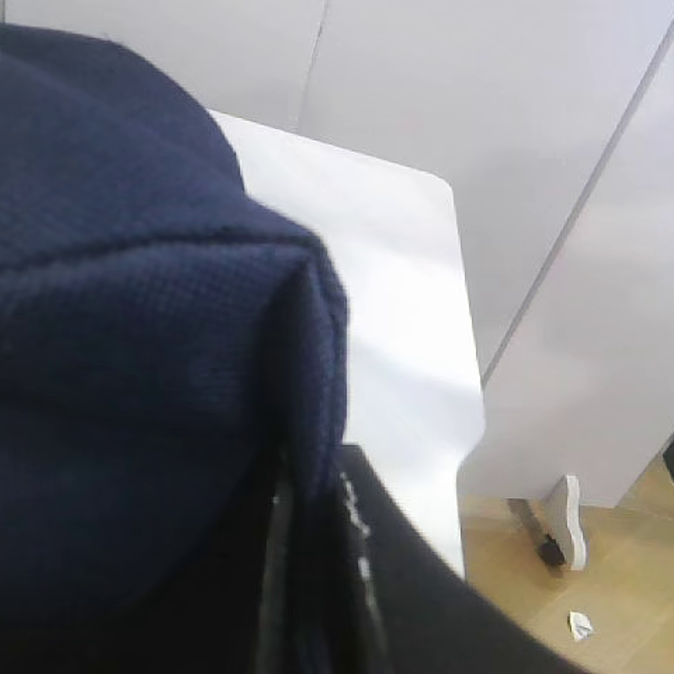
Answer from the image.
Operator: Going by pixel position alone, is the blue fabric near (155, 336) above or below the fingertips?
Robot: above
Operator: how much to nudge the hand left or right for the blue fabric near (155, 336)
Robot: left: 0.8 inches
